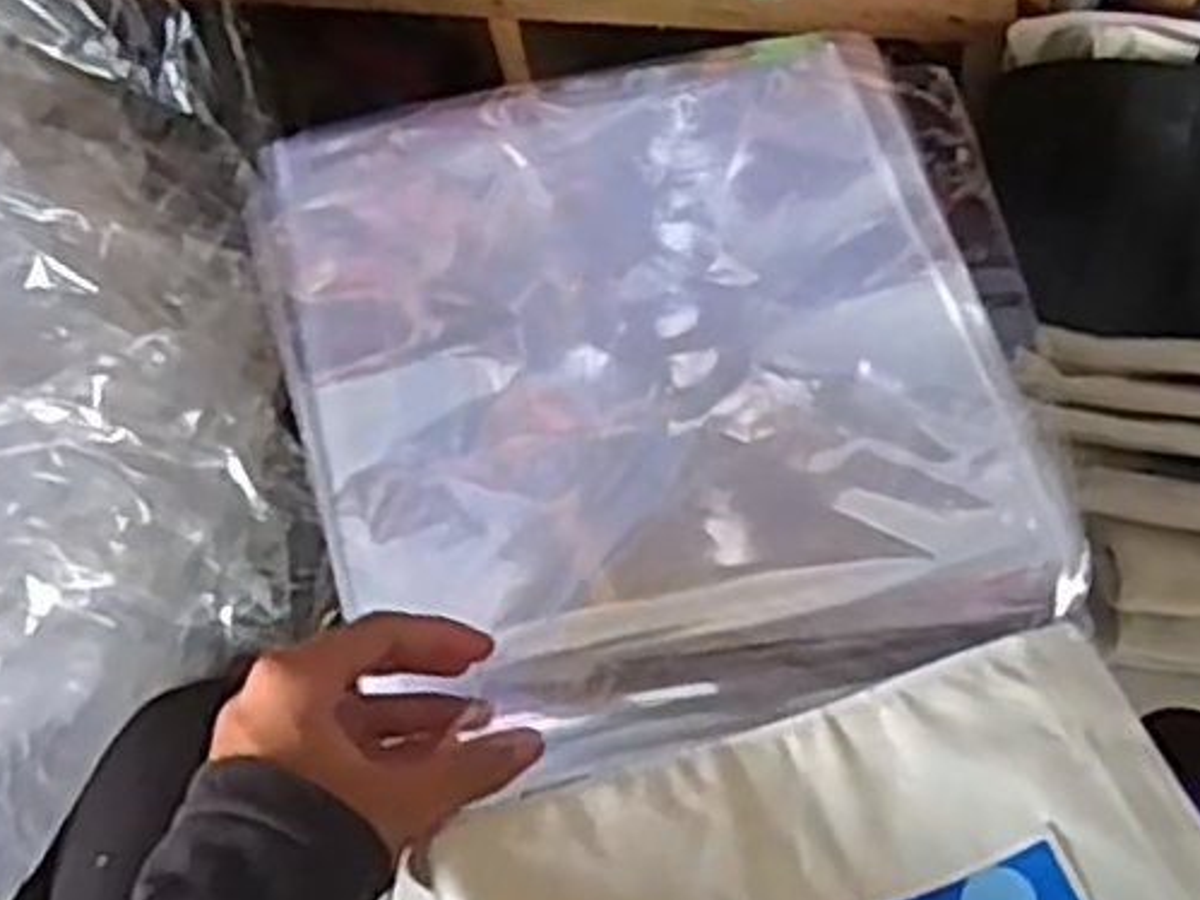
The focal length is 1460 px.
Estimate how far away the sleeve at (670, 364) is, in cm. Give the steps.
Edges: (315, 499), (984, 306)
Real span: about 30.1 cm
Apparent span = sqrt((984 - 315)^2 + (499 - 306)^2) = 696 px
Depth = focal length * real span / apparent span = 1460 * 30.1 / 696 = 63.1 cm
